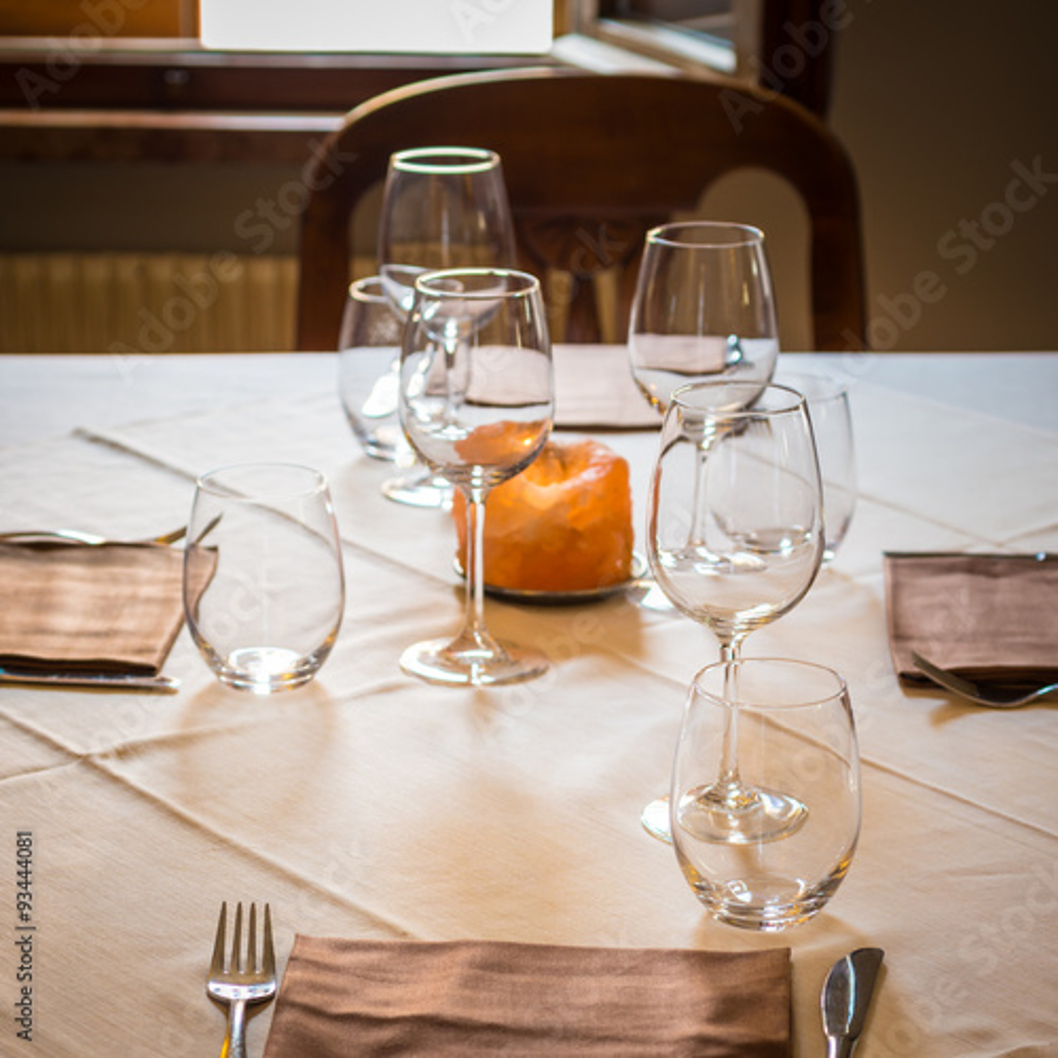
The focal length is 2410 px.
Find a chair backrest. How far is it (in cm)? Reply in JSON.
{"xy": [589, 183], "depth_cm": 195.4}
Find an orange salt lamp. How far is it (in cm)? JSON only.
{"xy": [557, 521], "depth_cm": 126.4}
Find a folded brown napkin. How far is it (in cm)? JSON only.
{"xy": [599, 390], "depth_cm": 165.1}
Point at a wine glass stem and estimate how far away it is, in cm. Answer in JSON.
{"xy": [731, 728], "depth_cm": 96.7}
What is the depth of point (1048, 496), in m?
1.46
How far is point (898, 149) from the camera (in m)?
2.56
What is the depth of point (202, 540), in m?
1.15
